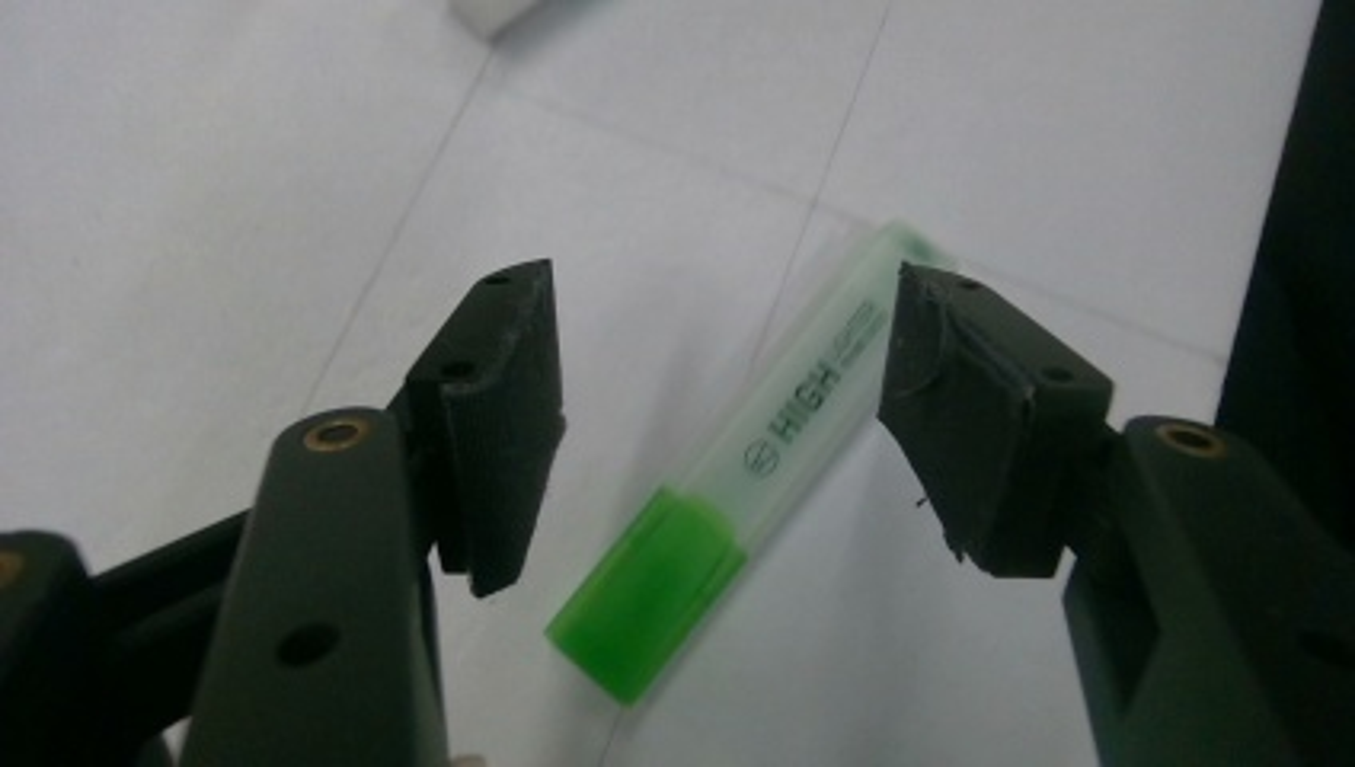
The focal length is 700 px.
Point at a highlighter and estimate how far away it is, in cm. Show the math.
Position in the image: (714, 512)
Edge pixels: (586, 670), (931, 246)
Size in pixels = √((931 − 586)² + (670 − 246)²) = 547 px
Physical size ≈ 11.8 cm
Distance from the camera = focal length × physical size ÷ size in pixels = 700 × 11.8 ÷ 547 = 15.1 cm
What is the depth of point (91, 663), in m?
0.06
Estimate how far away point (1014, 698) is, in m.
0.15
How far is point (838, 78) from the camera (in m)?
0.18
